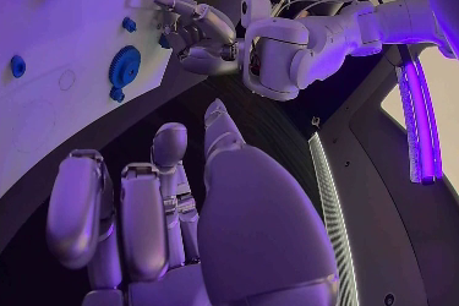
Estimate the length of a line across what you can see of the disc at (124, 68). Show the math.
True size ≈ 5.0 cm
Opposite edges: (124, 47), (124, 86)
Size in the image = 86 - 47 = 39 px
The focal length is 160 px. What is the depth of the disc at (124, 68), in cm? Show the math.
Distance = focal length · true size / size in the image = 160 · 5.0 / 39 = 20.5 cm
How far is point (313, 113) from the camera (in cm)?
250.7
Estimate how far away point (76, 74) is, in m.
0.153
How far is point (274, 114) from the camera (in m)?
2.213
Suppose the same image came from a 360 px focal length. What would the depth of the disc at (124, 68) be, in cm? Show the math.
Distance = focal length · true size / size in the image = 360 · 5.0 / 39 = 46.2 cm
